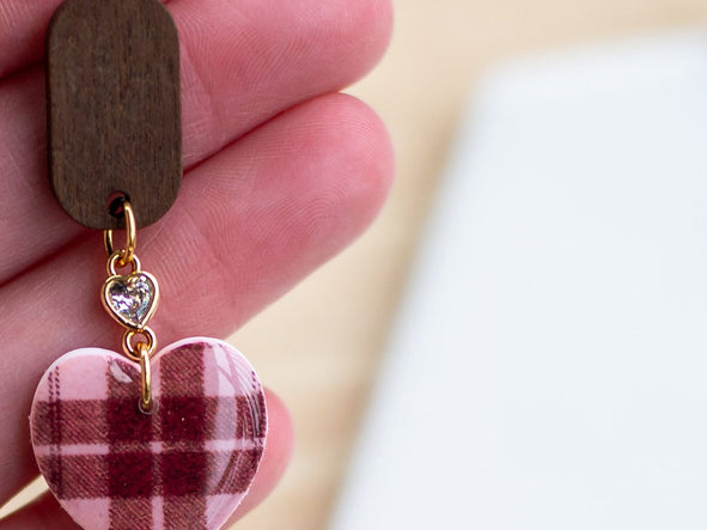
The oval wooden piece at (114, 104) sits nineteen centimetres from the camera.
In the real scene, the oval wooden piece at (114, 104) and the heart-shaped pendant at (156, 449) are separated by three centimetres, point to point.
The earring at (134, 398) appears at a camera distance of twenty centimetres.
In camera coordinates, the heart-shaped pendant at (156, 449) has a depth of twenty centimetres.
